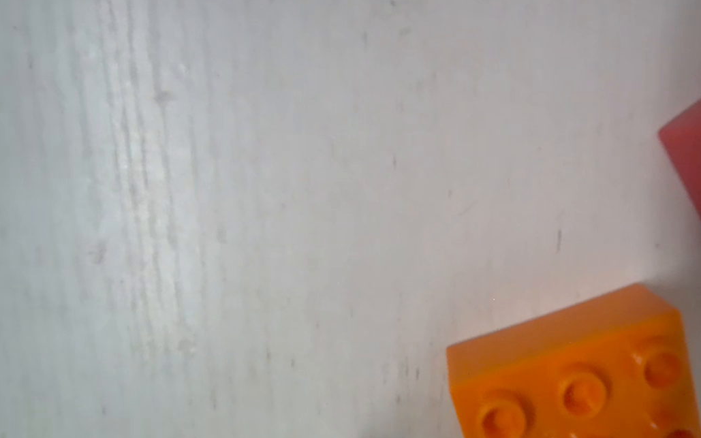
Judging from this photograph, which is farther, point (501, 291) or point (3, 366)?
point (3, 366)

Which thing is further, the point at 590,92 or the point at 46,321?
the point at 46,321

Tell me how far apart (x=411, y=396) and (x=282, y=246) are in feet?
0.142

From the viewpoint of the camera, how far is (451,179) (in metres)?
0.098

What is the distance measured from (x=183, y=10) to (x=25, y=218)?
0.051 m

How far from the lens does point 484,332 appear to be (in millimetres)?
101

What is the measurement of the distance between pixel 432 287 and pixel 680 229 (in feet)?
0.192

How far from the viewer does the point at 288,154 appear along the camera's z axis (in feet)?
0.339

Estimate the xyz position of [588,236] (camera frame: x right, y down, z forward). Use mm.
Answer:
(54, 3, 94)

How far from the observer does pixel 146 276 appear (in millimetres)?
112

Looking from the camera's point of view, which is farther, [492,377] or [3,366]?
[3,366]

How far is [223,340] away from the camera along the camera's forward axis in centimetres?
11.1

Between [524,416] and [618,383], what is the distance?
0.019 metres

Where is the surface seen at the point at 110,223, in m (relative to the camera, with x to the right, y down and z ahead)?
(-0.047, 0.002, 0.111)

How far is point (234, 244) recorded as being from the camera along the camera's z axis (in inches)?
4.24

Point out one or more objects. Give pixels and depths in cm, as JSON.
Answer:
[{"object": "orange brick", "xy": [576, 410], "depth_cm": 7.7}]

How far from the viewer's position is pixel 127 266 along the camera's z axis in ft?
0.368

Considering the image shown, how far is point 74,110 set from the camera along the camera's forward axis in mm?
109
